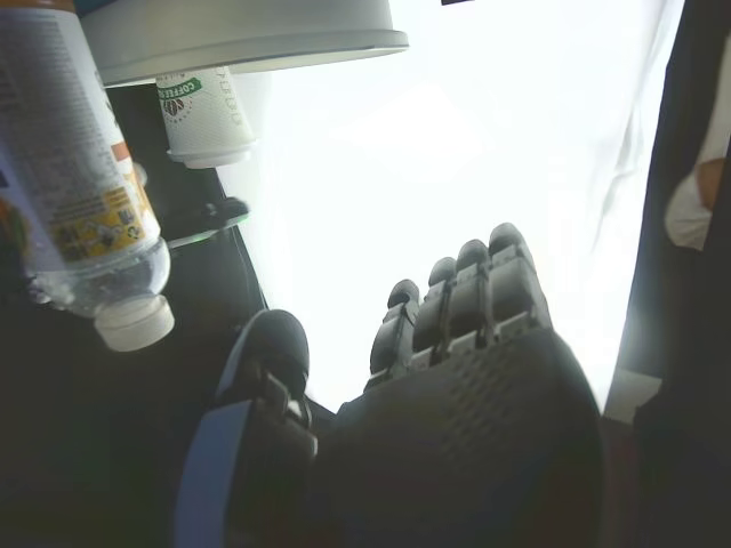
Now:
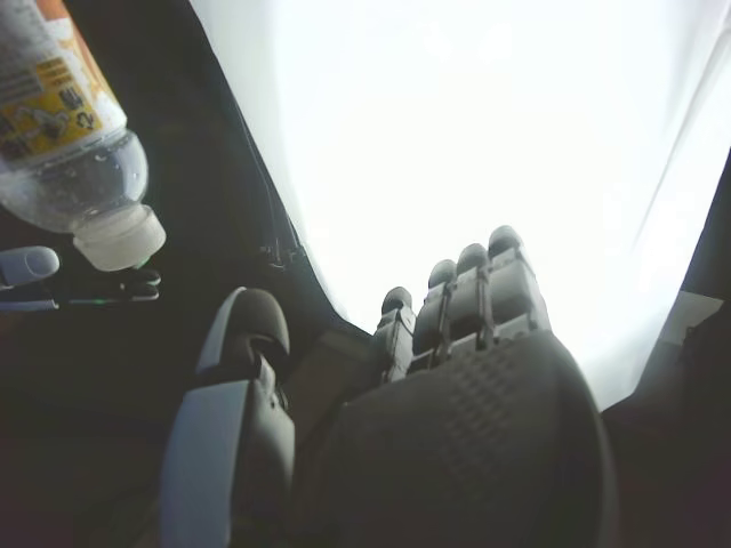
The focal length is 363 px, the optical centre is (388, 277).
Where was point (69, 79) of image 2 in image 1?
[126, 202]
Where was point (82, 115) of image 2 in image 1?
[132, 228]
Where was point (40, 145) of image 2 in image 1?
[96, 250]
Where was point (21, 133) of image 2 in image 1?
[83, 241]
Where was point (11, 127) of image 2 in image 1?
[77, 236]
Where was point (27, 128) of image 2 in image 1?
[89, 237]
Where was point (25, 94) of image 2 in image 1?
[94, 213]
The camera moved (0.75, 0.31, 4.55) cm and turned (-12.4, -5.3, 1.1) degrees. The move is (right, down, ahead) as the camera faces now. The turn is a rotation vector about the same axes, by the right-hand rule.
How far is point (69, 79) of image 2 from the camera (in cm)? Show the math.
Match in image 1: (126, 202)
Lens distortion: too large to triangulate
Depth by eye ≈ 13.6 cm
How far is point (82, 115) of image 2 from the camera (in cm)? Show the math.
Match in image 1: (132, 228)
Lens distortion: too large to triangulate
Depth by eye ≈ 14.2 cm
